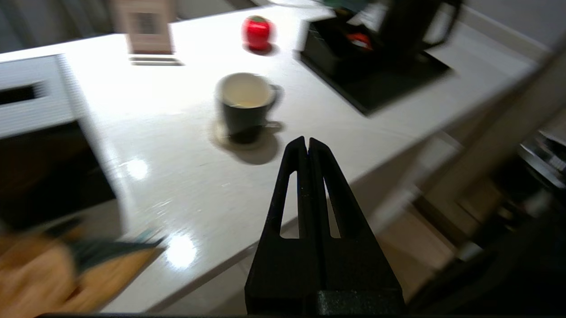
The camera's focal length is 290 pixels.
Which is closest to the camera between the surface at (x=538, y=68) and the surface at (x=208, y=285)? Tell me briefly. The surface at (x=208, y=285), by the look of it.
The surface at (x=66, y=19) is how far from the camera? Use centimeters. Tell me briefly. Estimated at 155.2 centimeters.
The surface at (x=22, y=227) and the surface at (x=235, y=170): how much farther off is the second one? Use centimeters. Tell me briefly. by 12.8 centimeters
